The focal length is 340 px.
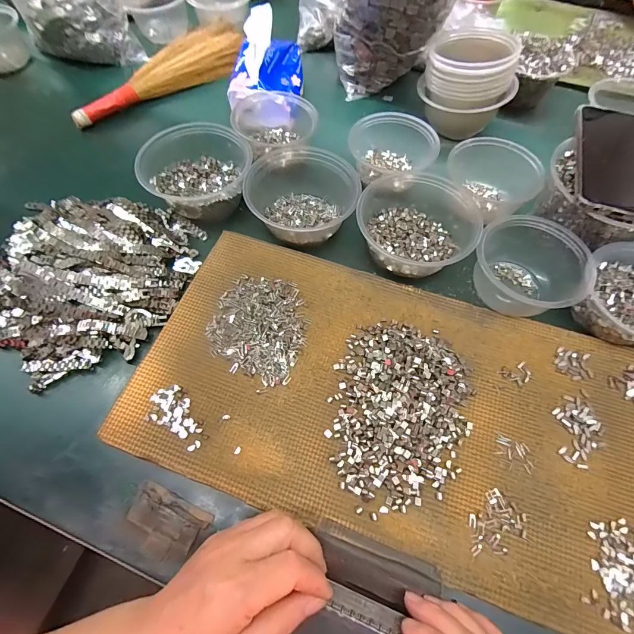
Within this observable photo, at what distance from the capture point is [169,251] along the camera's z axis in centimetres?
39.9

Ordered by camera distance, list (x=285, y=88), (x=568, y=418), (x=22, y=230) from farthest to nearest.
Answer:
(x=285, y=88), (x=22, y=230), (x=568, y=418)

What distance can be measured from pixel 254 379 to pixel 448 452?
0.195 meters

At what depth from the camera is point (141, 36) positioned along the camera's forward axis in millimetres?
612

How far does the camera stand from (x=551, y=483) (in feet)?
0.988

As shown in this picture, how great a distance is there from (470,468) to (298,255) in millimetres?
285

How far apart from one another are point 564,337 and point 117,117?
69.1 cm

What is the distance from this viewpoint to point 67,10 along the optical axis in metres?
0.509

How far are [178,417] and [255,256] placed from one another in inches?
7.88

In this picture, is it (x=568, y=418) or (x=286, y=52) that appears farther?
(x=286, y=52)

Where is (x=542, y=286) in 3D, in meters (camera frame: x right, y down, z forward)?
(0.260, -0.035, 0.389)

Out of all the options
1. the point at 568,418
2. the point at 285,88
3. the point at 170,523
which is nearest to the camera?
the point at 170,523

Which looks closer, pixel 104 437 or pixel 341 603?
pixel 341 603

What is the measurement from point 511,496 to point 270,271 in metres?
0.326

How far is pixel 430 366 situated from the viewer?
33.8 centimetres

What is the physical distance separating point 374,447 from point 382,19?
1.850ft

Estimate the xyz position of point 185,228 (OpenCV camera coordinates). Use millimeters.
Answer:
(-169, -114, 432)

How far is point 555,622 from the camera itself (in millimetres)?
257

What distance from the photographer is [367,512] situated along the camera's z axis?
28.6cm

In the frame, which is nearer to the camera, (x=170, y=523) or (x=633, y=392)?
(x=170, y=523)

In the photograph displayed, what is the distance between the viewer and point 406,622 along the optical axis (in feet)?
0.757

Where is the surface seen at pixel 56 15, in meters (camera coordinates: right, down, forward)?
(-0.394, -0.455, 0.508)

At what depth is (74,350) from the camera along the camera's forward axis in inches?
13.41
